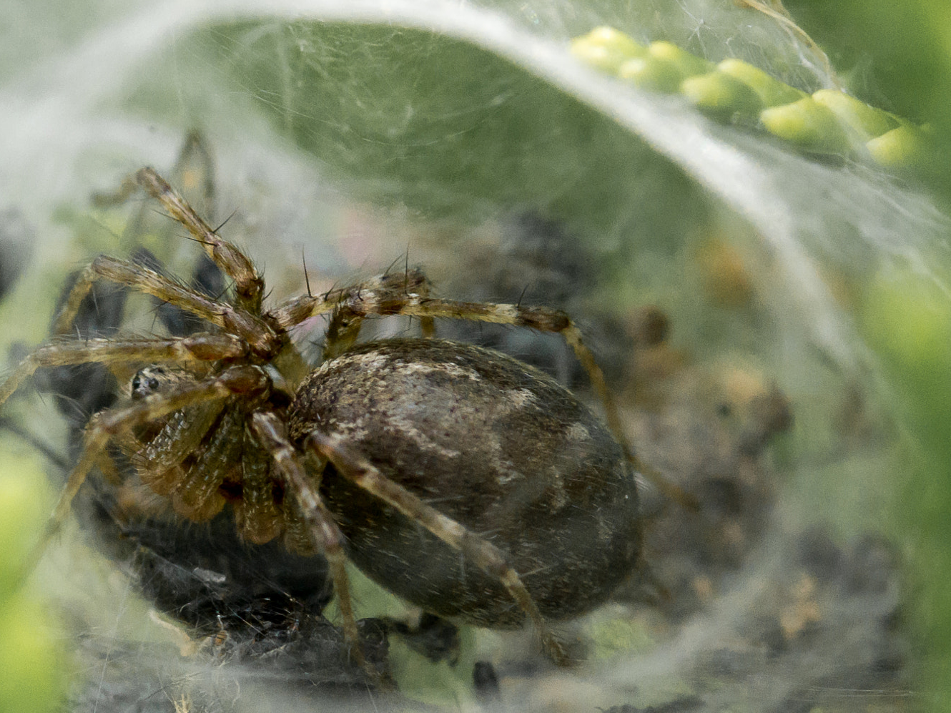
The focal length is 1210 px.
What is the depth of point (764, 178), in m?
0.02
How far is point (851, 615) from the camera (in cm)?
2.1
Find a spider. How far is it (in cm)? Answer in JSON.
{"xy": [361, 437], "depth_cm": 2.0}
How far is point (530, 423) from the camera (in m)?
0.02
